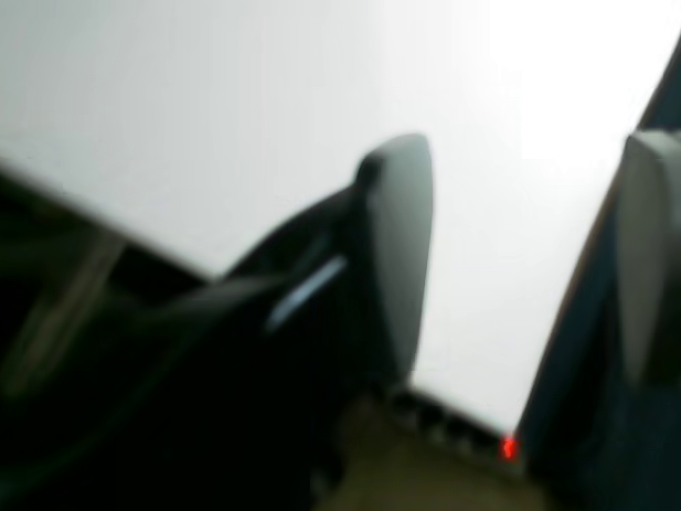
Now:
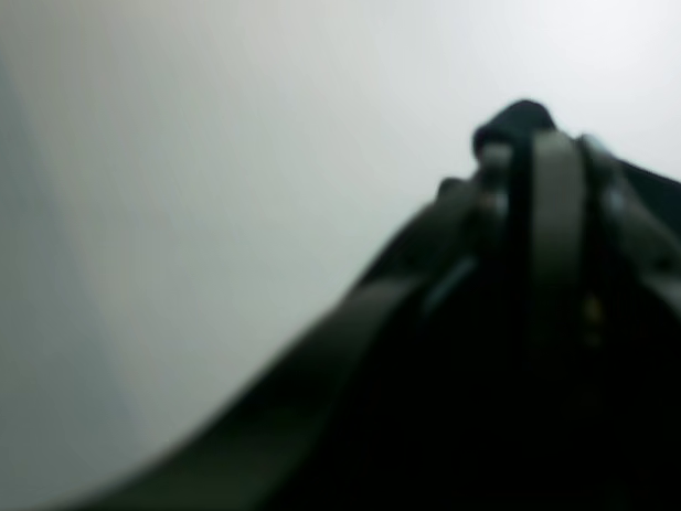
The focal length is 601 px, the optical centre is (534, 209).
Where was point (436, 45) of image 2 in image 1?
out of view
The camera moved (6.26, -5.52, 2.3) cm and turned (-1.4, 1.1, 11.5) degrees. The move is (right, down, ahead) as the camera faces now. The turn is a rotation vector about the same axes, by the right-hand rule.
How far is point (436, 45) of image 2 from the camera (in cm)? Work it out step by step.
In image 1: out of view, so can't triangulate
Depth ~ 19.6 cm
